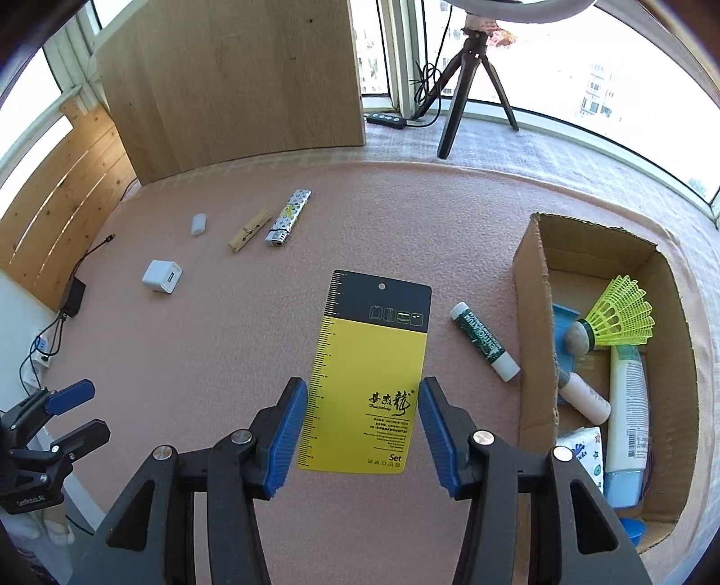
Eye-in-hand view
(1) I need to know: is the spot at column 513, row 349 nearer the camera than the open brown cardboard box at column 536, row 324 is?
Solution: nope
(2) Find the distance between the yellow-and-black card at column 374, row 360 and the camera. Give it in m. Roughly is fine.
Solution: 0.12
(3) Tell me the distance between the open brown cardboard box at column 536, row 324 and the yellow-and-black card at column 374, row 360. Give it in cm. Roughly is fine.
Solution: 12
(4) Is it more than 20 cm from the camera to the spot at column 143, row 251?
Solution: yep
